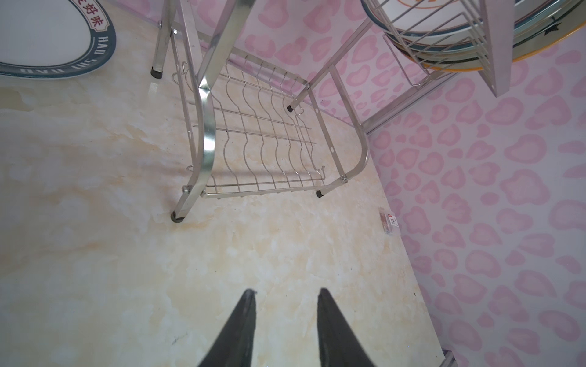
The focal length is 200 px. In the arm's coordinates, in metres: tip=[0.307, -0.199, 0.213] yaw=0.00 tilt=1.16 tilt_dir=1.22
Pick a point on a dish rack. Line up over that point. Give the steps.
Dish rack: at (243, 125)
Spot straight below the gripper: (169, 317)
Gap right in the picture ≈ 0.050 m
Gap up in the picture ≈ 0.312 m
Picture right, in the arm's axes = (cos(yaw), sin(yaw)) = (cos(0.00), sin(0.00)) = (1.000, 0.000)
Picture up, in the arm's axes = (-sin(yaw), cos(yaw)) = (0.000, 1.000)
Move = gap right × picture right + gap up × picture up = 0.050 × (1.000, 0.000) + 0.312 × (0.000, 1.000) = (0.050, 0.312) m
Target = tip + move = (0.307, -0.199) + (0.050, 0.312) = (0.357, 0.113) m
Length of the move = √(0.050² + 0.312²) = 0.316 m
Lined up already (within 0.02 m)? 0.316 ≥ 0.02, so no
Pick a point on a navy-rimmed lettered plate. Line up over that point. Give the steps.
Navy-rimmed lettered plate: at (58, 36)
Spot straight below the gripper: (169, 317)
Gap right in the picture ≈ -0.214 m
Gap up in the picture ≈ 0.285 m
Picture right, in the arm's axes = (cos(yaw), sin(yaw)) = (cos(0.00), sin(0.00)) = (1.000, 0.000)
Picture up, in the arm's axes = (-sin(yaw), cos(yaw)) = (0.000, 1.000)
Move = gap right × picture right + gap up × picture up = -0.214 × (1.000, 0.000) + 0.285 × (0.000, 1.000) = (-0.214, 0.285) m
Target = tip + move = (0.307, -0.199) + (-0.214, 0.285) = (0.093, 0.086) m
Length of the move = √((-0.214)² + 0.285²) = 0.356 m
Lined up already (within 0.02 m)? 0.356 ≥ 0.02, so no
